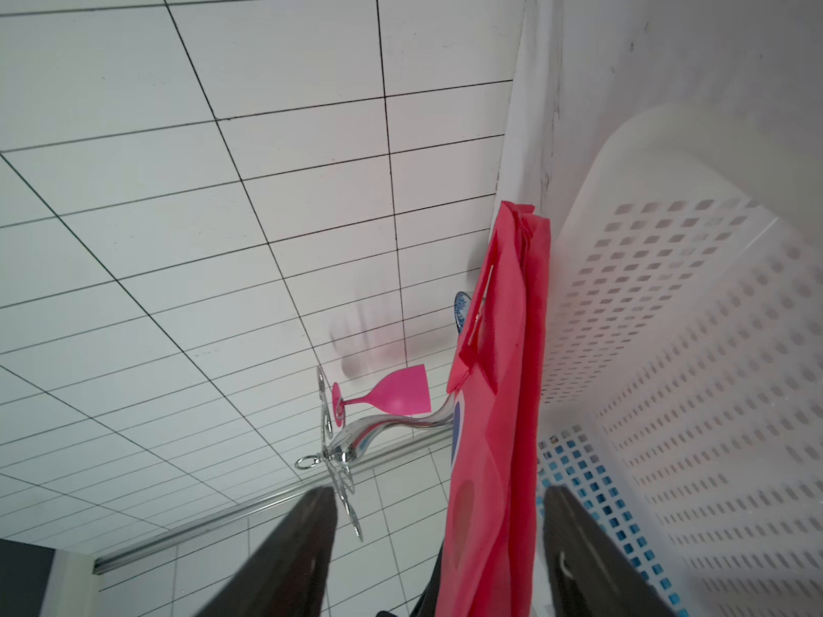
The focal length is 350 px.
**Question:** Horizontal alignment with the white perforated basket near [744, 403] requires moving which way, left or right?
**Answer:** Right.

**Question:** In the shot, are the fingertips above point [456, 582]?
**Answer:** Yes.

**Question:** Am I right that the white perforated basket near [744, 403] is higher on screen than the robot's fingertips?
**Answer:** Yes.

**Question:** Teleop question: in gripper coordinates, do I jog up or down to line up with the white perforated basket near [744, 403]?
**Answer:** Down.

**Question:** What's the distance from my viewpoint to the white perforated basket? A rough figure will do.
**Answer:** 22 cm.

